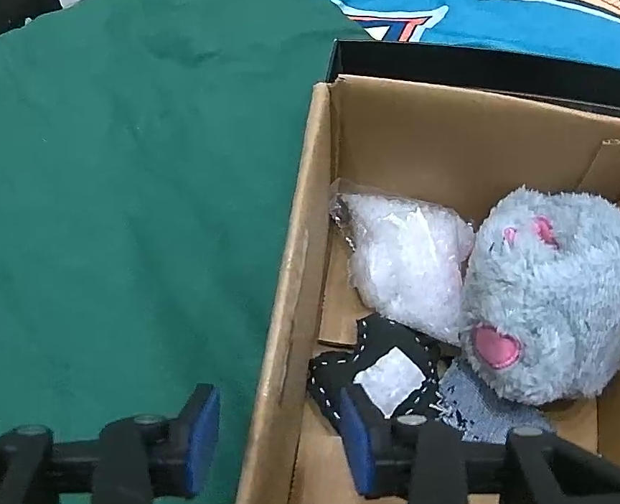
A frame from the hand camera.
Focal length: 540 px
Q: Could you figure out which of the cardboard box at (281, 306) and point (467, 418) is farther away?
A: I think point (467, 418).
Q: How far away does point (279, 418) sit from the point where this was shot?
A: Estimated at 0.151 m.
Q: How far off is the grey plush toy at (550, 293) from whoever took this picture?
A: 0.176 m, roughly.
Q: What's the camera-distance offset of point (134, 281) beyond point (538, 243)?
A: About 0.086 m.
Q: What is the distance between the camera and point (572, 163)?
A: It's 0.211 m away.
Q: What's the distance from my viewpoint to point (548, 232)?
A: The camera is 0.197 m from point (548, 232).
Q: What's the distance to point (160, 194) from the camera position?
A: Roughly 0.306 m.
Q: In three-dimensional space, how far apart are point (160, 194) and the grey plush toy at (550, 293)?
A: I'd say 0.222 m.
